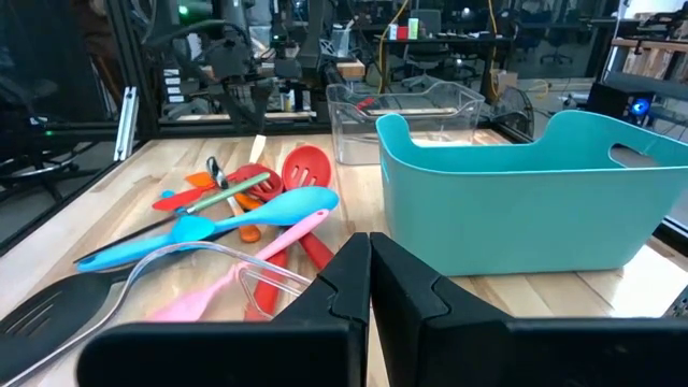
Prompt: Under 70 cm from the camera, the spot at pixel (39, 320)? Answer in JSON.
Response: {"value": true}

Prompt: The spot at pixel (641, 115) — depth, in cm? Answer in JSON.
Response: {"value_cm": 300}

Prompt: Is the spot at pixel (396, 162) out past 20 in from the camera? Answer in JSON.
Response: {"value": false}

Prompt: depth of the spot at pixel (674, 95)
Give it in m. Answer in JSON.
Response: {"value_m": 2.85}

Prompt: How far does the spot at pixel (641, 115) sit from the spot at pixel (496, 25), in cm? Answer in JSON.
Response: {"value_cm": 156}

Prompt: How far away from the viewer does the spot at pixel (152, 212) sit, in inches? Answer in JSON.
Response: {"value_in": 18}

